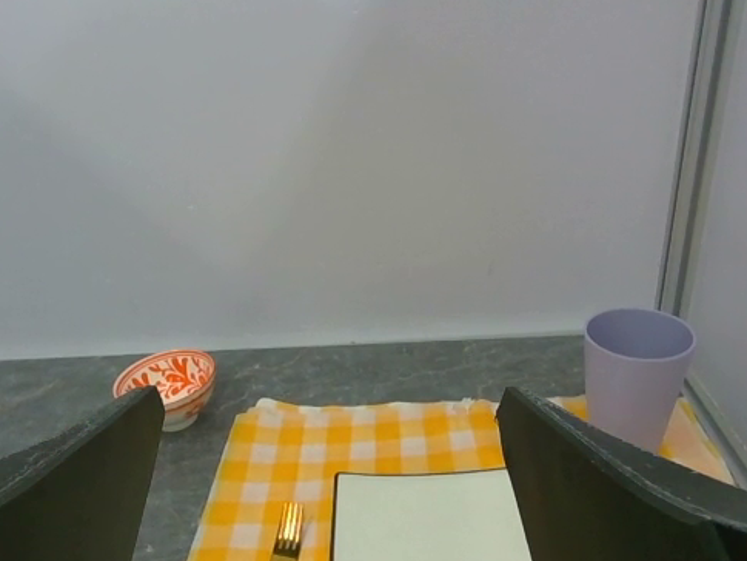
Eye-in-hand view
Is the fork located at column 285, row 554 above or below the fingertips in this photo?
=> below
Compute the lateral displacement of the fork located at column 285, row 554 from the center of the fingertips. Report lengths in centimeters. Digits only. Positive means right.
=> -3.9
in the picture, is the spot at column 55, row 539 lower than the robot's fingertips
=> yes
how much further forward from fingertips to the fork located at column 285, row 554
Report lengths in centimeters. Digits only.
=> 9.4
